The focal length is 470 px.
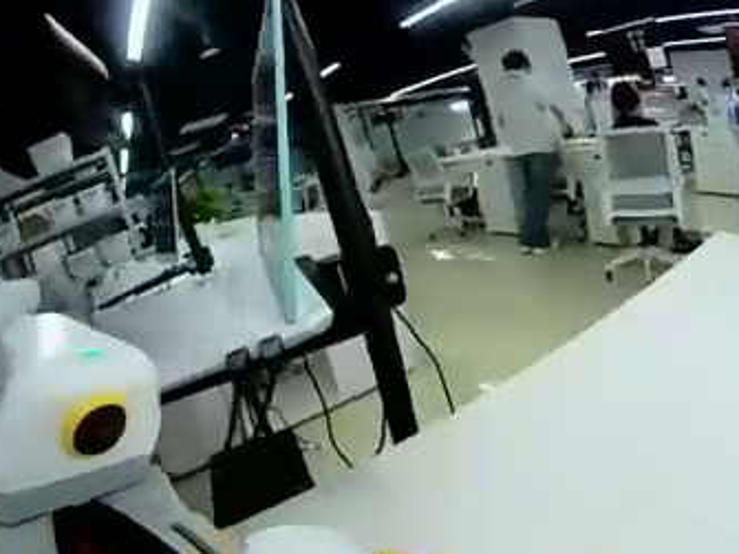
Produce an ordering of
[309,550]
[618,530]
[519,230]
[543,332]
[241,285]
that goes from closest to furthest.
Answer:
[309,550] → [618,530] → [241,285] → [543,332] → [519,230]

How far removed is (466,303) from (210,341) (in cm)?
264.0

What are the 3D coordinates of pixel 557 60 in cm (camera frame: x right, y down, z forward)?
(200.9, -229.4, 421.2)

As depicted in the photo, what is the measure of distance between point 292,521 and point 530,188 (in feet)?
11.80

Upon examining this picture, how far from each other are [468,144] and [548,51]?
141.1 centimetres

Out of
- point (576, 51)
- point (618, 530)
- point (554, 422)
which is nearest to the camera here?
point (618, 530)

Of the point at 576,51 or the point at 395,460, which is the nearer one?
the point at 395,460

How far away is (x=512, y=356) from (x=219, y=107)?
4.28m

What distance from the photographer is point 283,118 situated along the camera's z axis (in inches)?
11.05

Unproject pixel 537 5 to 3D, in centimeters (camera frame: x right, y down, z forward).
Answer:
(197.1, -307.6, 433.1)

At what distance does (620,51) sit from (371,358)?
3404 millimetres

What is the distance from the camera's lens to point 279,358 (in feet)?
1.02

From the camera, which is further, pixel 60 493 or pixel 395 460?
pixel 395 460

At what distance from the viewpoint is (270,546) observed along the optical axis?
9.9 centimetres

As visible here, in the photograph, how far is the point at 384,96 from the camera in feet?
16.60

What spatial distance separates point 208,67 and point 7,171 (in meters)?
2.48

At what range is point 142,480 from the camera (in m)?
0.16

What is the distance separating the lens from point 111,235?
12.720ft

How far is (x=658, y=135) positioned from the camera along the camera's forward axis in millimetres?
2165

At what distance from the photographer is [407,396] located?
52.2 centimetres

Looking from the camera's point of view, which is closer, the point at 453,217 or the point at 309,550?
the point at 309,550

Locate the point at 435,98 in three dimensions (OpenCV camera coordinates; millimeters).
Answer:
(802, -2049, 5025)

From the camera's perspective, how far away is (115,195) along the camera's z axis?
3932mm
